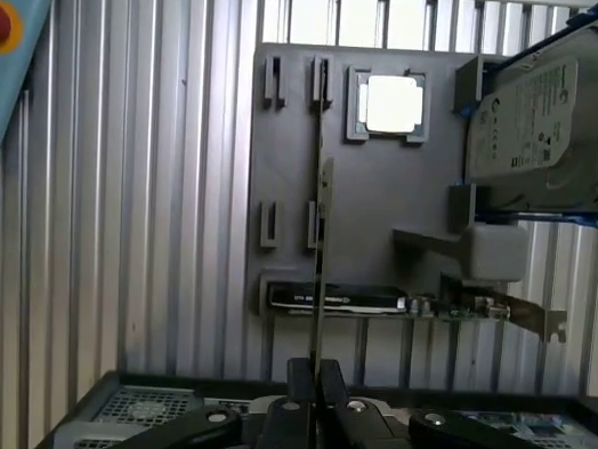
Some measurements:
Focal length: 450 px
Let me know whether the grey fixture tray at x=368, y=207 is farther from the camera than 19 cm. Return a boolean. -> true
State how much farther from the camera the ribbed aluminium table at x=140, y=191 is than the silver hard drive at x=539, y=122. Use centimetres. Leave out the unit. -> 7.3
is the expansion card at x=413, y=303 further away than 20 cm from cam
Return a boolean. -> true
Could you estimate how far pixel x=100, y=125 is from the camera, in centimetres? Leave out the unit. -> 35.2
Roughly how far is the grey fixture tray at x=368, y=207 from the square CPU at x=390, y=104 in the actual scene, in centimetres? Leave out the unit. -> 8.1
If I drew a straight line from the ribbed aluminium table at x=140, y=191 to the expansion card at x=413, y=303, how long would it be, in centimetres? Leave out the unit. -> 22.4
